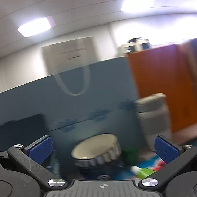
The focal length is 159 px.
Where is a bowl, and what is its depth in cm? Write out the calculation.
Location: (97, 150)
Opposite edges: (73, 159), (119, 143)
Size in pixels = √((119 - 73)² + (159 - 143)²) = 49 px
True size ≈ 10.8 cm
Depth = focal length × true size / size in pixels = 159 × 10.8 / 49 = 35.0 cm
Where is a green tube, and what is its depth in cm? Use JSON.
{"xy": [142, 171], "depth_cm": 28.4}
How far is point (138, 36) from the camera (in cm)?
393.1
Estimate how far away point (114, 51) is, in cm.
393.0
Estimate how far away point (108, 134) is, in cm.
38.4
